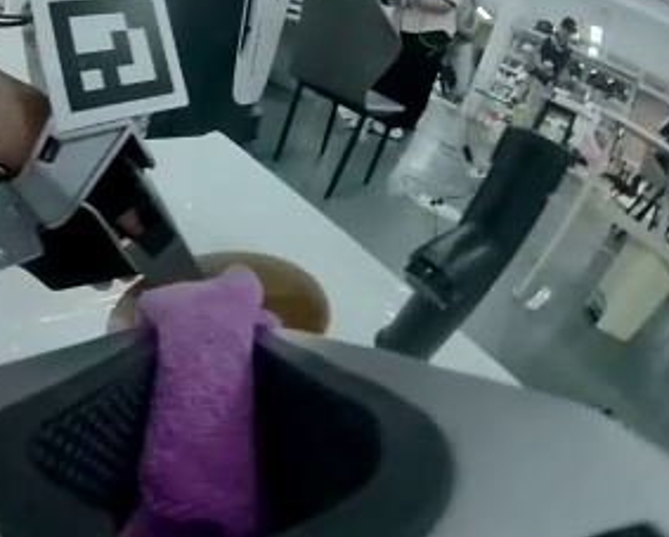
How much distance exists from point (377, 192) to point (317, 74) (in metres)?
0.66

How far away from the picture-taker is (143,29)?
0.372ft

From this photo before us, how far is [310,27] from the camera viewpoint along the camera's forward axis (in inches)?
41.41

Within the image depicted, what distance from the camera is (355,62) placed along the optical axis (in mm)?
1056

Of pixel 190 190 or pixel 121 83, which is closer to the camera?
pixel 121 83

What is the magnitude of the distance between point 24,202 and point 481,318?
1.31 m

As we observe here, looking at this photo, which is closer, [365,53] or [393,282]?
[393,282]

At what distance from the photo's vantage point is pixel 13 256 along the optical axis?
4.76 inches

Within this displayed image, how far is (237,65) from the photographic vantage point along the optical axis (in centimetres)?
105.8

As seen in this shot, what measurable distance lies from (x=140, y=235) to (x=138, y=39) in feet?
0.32

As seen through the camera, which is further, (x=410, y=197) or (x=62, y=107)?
(x=410, y=197)

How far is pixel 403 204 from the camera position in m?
1.68

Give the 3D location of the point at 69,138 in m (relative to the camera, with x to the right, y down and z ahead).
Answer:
(-0.100, -0.046, 0.104)

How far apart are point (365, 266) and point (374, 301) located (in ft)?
0.13

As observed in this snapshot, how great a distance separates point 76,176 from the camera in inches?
4.45

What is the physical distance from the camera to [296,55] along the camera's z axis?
3.754ft

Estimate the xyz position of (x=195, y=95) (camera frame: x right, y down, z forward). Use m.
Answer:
(-0.432, -0.548, 0.989)
